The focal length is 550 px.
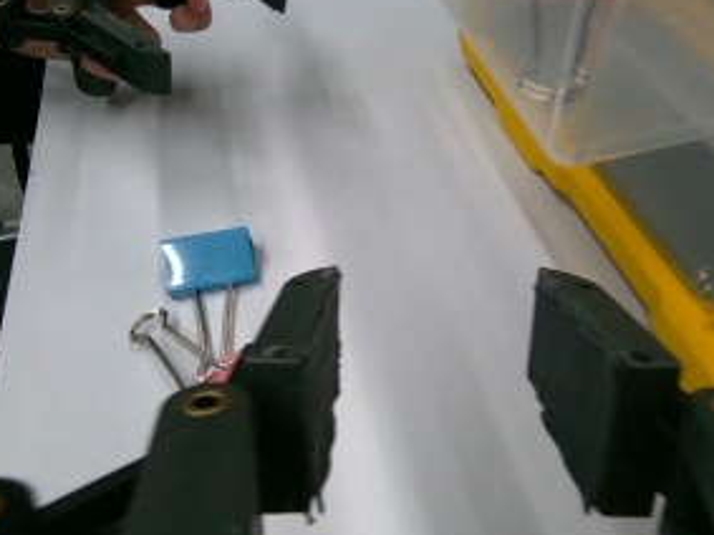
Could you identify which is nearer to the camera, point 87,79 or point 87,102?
point 87,79

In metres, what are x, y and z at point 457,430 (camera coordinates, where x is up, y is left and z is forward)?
(-0.064, -0.040, 0.214)

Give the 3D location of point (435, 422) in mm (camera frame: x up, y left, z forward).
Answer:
(-62, -31, 217)

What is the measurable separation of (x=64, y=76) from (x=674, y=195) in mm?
411

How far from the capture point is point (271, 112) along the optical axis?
1.197 feet

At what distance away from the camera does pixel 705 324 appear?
0.20m

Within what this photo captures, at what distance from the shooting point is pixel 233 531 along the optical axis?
0.173ft

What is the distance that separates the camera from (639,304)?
0.24 m

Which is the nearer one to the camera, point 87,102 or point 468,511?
point 468,511

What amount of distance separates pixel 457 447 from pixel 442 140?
0.19 m

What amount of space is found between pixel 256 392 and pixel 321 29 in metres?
0.41

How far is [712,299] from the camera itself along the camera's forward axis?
8.06 inches

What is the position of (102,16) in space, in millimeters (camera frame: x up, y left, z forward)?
(108, 110, 241)

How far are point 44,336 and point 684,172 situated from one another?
287 mm

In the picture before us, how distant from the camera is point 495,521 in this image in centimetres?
19.2

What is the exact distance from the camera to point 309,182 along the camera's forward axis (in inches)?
12.46

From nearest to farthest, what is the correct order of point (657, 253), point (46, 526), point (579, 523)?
1. point (46, 526)
2. point (579, 523)
3. point (657, 253)

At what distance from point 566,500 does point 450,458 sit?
0.04 metres

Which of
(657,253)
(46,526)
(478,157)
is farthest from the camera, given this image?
(478,157)

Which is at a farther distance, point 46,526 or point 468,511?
point 468,511

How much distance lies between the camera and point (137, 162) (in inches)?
13.47

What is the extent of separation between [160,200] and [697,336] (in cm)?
27.6

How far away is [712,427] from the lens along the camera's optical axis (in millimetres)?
61
